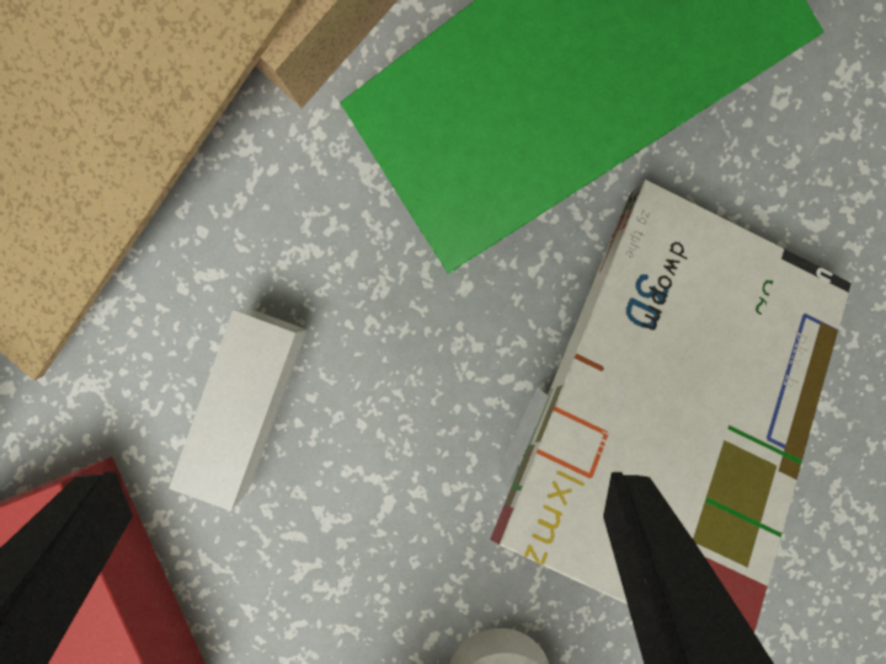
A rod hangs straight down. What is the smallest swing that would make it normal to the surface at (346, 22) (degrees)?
approximately 90°
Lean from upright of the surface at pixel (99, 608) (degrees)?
approximately 90°
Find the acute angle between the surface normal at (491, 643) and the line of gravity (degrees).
approximately 90°
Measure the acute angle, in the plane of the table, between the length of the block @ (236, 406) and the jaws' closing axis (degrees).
approximately 69°
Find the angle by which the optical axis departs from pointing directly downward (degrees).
approximately 4°
